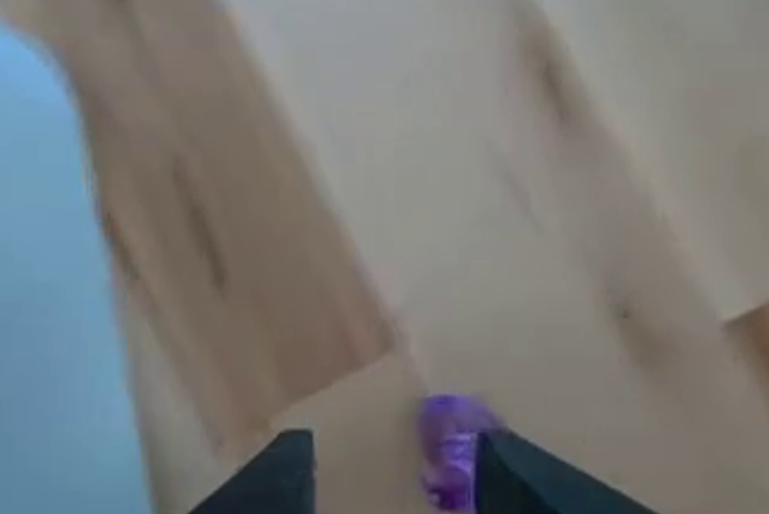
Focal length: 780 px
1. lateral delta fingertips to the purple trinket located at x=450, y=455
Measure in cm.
0.9cm to the right
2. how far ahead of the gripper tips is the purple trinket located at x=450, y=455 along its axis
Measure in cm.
1.7cm
